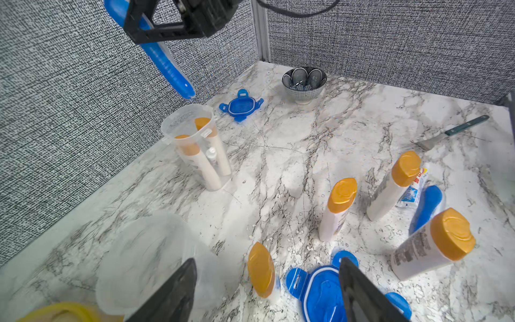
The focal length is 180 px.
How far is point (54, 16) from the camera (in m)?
0.294
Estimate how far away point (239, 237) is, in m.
0.291
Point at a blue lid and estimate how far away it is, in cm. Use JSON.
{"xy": [242, 106], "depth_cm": 49.5}
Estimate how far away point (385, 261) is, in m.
0.253
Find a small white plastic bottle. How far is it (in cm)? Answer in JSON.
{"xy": [397, 180], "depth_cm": 21.3}
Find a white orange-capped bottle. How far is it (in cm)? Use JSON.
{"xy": [344, 191], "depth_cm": 19.6}
